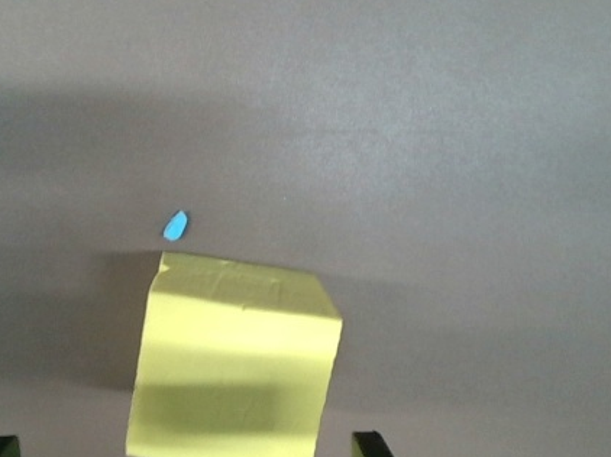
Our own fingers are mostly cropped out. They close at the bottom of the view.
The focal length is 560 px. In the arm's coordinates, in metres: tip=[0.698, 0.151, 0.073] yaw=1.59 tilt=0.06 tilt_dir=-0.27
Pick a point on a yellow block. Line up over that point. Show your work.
Yellow block: pixel (239, 339)
Going straight down, the gripper lands at: (192, 403)
Gap right in the image ≈ 0.015 m
Gap up in the image ≈ 0.023 m
Image right, in the arm's axes = (cos(yaw), sin(yaw)) = (cos(1.59), sin(1.59)) = (-0.019, 1.000)
Image up, in the arm's axes = (-sin(yaw), cos(yaw)) = (-1.000, -0.019)
Move = gap right × image right + gap up × image up = 0.015 × (-0.019, 1.000) + 0.023 × (-1.000, -0.019) = (-0.023, 0.015) m
New position = tip + move = (0.698, 0.151) + (-0.023, 0.015) = (0.675, 0.166) m
Length of the move = √((-0.023)² + 0.015²) = 0.027 m
Lined up before moving (within 0.02 m)? 0.027 ≥ 0.02, so no
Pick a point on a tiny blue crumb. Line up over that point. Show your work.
Tiny blue crumb: pixel (174, 230)
Going straight down, the gripper lands at: (192, 403)
Gap right in the image ≈ -0.010 m
Gap up in the image ≈ 0.050 m
Image right, in the arm's axes = (cos(yaw), sin(yaw)) = (cos(1.59), sin(1.59)) = (-0.019, 1.000)
Image up, in the arm's axes = (-sin(yaw), cos(yaw)) = (-1.000, -0.019)
Move = gap right × image right + gap up × image up = -0.010 × (-0.019, 1.000) + 0.050 × (-1.000, -0.019) = (-0.050, -0.011) m
New position = tip + move = (0.698, 0.151) + (-0.050, -0.011) = (0.648, 0.140) m
Length of the move = √((-0.050)² + (-0.011)²) = 0.051 m
Lined up before moving (within 0.02 m)? 0.051 ≥ 0.02, so no
